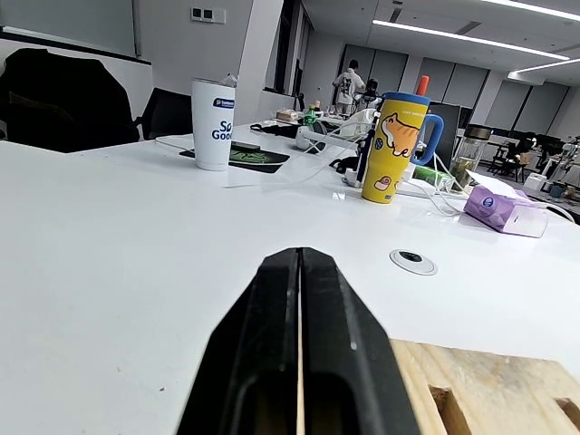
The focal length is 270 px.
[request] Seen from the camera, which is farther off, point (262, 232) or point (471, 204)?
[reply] From the camera's viewpoint, the farther of point (262, 232) and point (471, 204) is point (471, 204).
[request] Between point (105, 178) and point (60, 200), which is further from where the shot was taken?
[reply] For point (60, 200) versus point (105, 178), the deeper object is point (105, 178).
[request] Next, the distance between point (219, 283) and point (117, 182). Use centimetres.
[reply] A string stretched from point (219, 283) to point (117, 182) would measure 30.4cm.
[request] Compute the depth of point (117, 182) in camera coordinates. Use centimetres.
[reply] Relative to the camera, point (117, 182) sits at a depth of 43.0cm.
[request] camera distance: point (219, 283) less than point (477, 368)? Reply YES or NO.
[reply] NO
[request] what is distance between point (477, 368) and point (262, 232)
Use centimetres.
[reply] Point (262, 232) lies at a distance from point (477, 368) of about 25.8cm.
